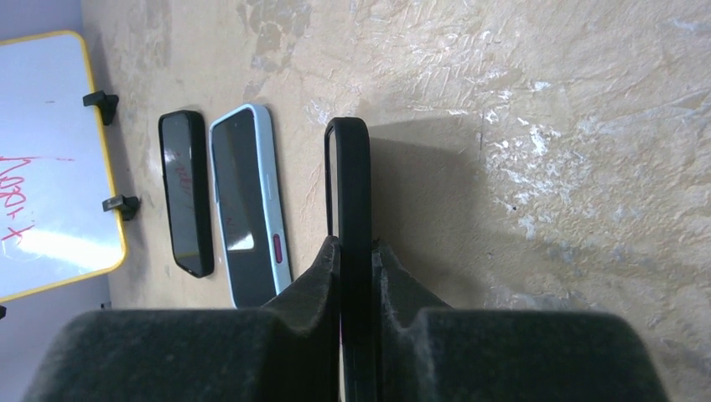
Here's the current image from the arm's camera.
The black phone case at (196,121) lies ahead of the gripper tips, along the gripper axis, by 0.17 meters.
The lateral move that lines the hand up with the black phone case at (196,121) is 0.14 meters to the left.
